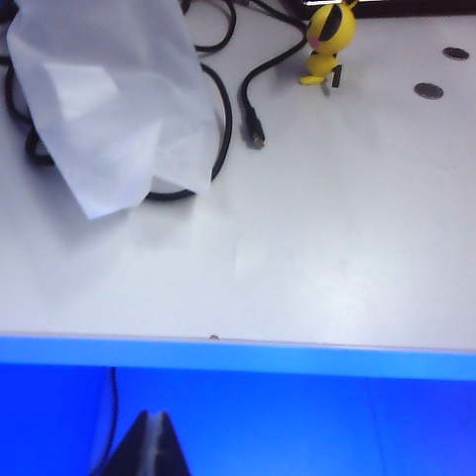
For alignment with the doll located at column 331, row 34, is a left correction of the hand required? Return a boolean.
false
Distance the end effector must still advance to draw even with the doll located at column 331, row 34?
roughly 9.5 in
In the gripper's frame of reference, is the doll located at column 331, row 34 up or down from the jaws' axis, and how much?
2.2 in up
